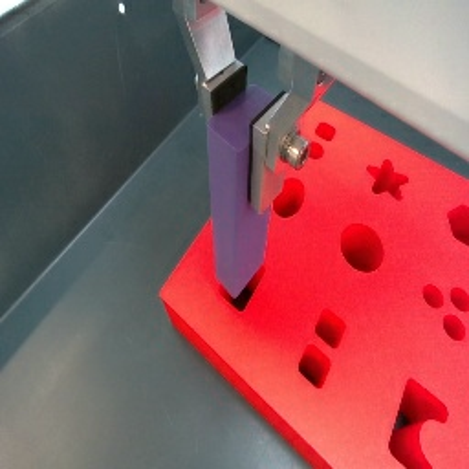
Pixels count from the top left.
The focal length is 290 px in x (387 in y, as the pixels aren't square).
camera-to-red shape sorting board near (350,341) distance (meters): 0.203
